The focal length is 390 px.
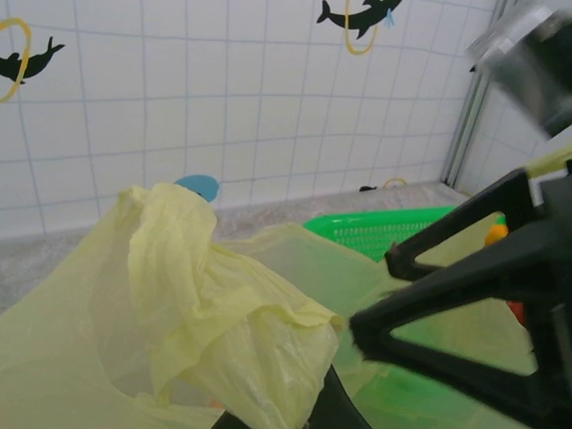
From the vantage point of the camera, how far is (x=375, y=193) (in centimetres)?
84.1

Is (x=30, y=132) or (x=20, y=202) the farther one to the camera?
(x=20, y=202)

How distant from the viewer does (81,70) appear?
1.694 ft

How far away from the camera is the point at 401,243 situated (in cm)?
20.3

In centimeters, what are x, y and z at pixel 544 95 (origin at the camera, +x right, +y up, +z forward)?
(7.7, 3.6, 11.5)

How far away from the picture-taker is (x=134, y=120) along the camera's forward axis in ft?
1.898

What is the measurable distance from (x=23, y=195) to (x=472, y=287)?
0.619m

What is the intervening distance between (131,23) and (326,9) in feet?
1.015

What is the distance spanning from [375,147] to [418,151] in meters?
0.133

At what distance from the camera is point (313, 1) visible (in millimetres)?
616

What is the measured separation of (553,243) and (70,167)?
0.610 meters

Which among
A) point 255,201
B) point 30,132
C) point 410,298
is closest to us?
point 410,298

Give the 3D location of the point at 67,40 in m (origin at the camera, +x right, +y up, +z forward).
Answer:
(-0.281, 0.224, 0.492)

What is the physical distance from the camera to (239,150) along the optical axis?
68.4 centimetres

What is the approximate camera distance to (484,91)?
33.53 inches

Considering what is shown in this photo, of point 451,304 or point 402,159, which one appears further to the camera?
point 402,159

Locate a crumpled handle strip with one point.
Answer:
(182,294)

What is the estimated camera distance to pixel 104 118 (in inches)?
21.97
